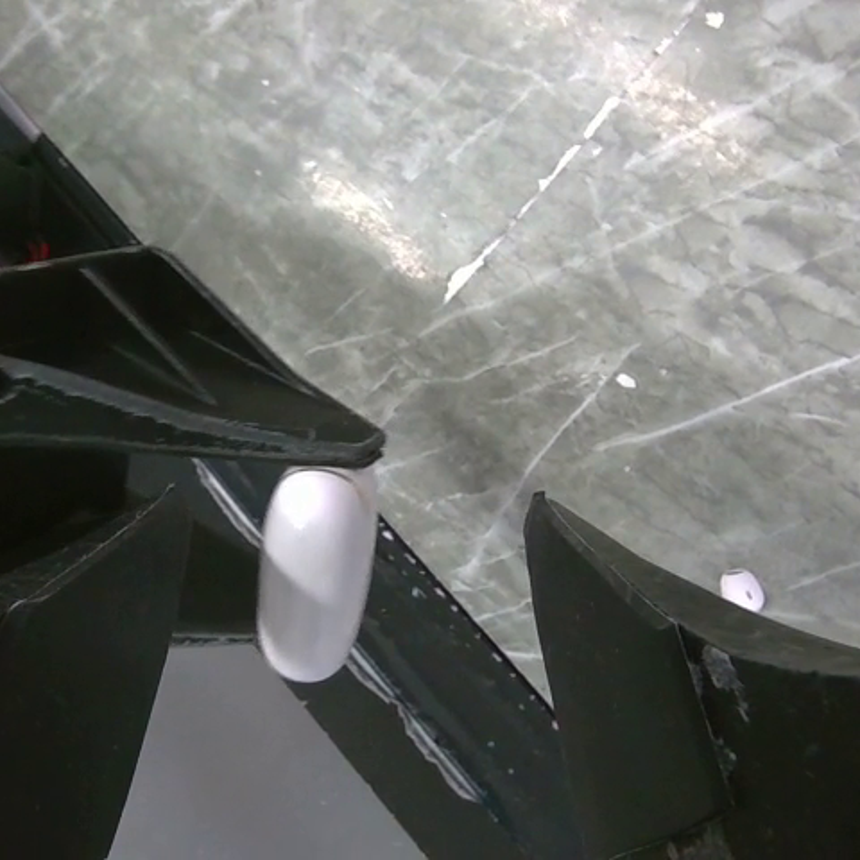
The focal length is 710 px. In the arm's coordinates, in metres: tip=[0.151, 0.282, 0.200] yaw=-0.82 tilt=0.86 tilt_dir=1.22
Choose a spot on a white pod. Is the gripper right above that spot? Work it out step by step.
White pod: at (319, 529)
Spot straight below the gripper: (353, 513)
Gap right in the image ≈ -0.006 m
Gap up in the image ≈ -0.004 m
Image right, in the arm's axes = (cos(yaw), sin(yaw)) = (cos(-0.82), sin(-0.82)) = (0.682, -0.731)
Image up, in the arm's axes = (-sin(yaw), cos(yaw)) = (0.731, 0.682)
Move = gap right · image right + gap up · image up = -0.006 · (0.682, -0.731) + (-0.004) · (0.731, 0.682) = (-0.007, 0.002) m
New position = tip + move = (0.151, 0.282) + (-0.007, 0.002) = (0.144, 0.284) m
Distance to move = √((-0.007)² + 0.002²) = 0.007 m
Lined up (within 0.02 m)? 0.007 < 0.02, so yes
